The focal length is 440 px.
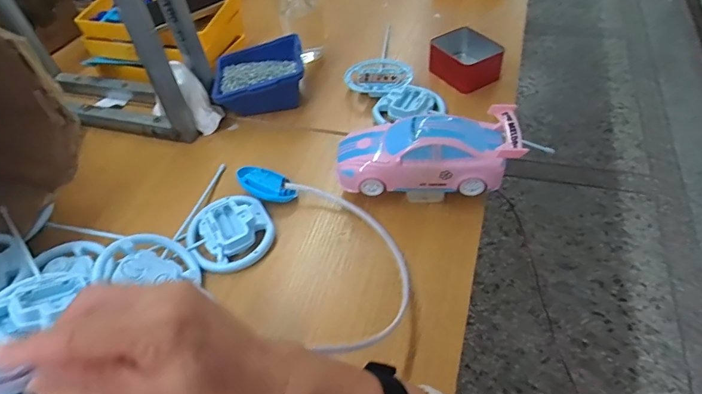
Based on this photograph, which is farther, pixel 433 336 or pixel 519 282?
pixel 519 282

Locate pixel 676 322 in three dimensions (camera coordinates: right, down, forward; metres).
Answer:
(0.827, 0.319, 1.145)

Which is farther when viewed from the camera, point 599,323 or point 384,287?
point 599,323

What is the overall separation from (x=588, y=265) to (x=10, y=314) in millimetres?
1325

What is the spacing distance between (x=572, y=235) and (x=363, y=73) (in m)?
0.959

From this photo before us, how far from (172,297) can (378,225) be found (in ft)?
1.042

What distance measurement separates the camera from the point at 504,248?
131.3cm

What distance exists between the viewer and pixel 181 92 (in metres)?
0.616

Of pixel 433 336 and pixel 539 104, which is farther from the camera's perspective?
pixel 539 104

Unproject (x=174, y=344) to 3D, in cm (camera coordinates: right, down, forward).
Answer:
(-8.6, 7.2, 21.2)

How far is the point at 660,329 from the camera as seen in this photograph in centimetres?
114.1

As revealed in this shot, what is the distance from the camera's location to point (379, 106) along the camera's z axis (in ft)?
2.105

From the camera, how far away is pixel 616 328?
3.815 feet

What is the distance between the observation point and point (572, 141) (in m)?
1.515

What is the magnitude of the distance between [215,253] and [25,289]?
180 mm

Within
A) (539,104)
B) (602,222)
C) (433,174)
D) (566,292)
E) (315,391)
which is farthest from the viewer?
(539,104)

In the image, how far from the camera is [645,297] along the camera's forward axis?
3.908 feet

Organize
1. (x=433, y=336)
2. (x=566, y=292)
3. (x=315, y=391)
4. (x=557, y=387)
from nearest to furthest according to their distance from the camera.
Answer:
(x=315, y=391), (x=433, y=336), (x=557, y=387), (x=566, y=292)

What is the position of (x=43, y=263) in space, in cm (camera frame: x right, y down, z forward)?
(-34.3, 7.5, 48.3)

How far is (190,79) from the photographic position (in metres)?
0.630

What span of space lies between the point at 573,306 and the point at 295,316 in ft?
3.316

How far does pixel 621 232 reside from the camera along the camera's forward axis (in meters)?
1.329

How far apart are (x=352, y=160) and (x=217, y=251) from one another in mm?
187
